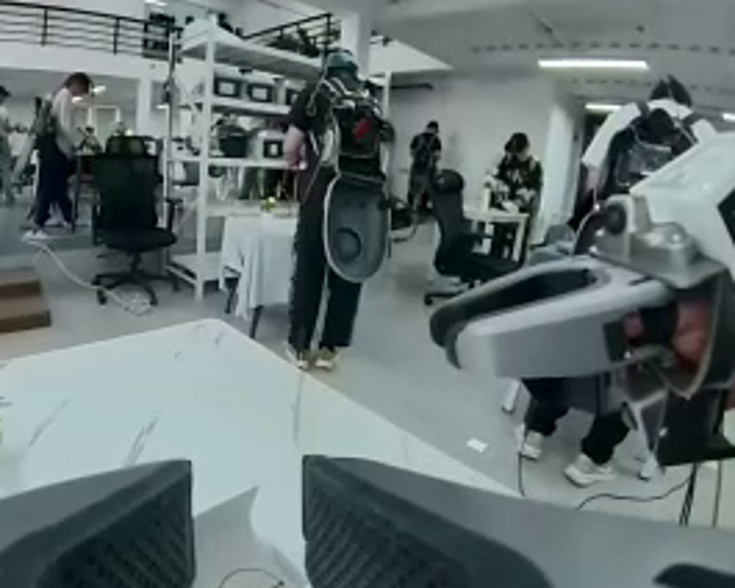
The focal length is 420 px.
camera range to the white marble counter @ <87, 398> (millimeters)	445
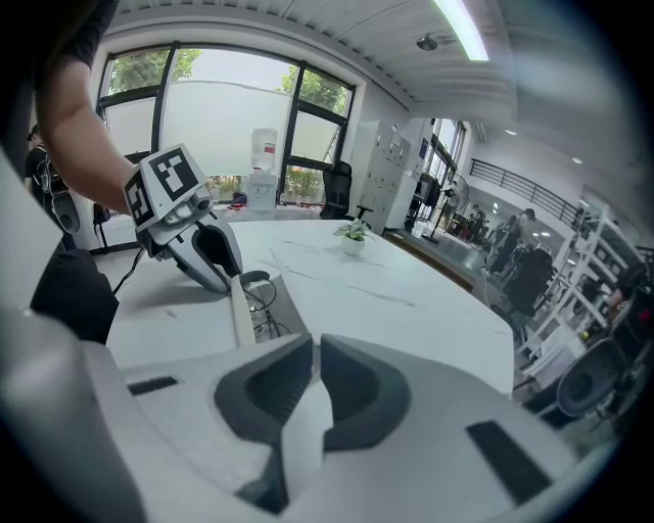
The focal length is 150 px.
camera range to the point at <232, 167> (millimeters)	1769
